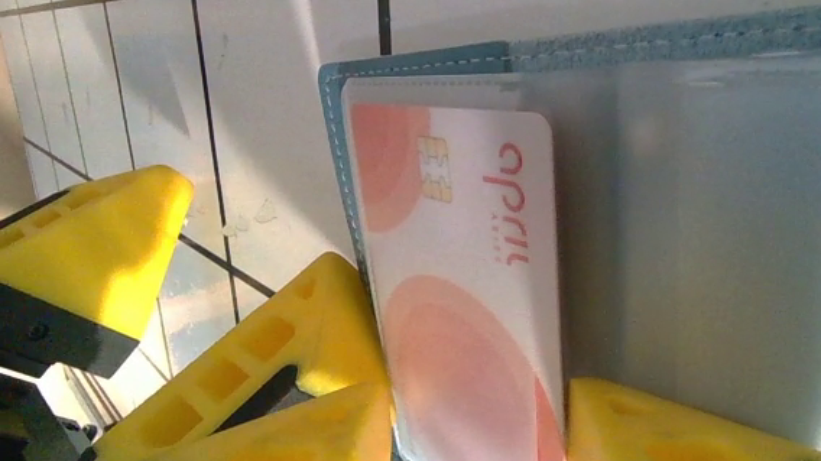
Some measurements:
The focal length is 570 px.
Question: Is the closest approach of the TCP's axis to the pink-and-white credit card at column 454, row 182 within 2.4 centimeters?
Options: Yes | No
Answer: No

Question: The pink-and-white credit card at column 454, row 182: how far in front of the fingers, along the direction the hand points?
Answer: 1.3 centimeters

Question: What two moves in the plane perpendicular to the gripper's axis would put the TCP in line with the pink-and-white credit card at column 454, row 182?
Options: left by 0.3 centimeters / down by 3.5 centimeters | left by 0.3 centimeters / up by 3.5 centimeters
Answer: left by 0.3 centimeters / up by 3.5 centimeters

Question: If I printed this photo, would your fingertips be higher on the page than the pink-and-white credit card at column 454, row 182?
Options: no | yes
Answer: no

